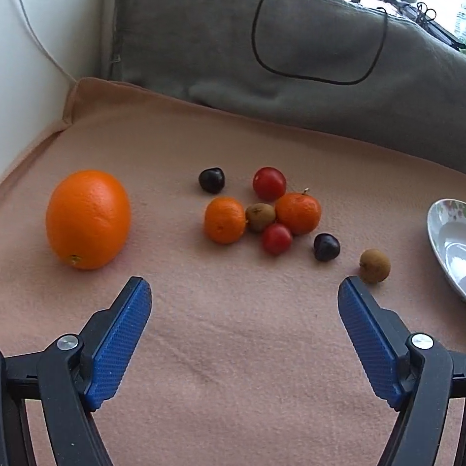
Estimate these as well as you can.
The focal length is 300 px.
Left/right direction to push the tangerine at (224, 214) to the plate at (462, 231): right.
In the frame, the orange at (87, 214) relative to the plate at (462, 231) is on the left.
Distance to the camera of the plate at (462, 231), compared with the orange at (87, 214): farther.
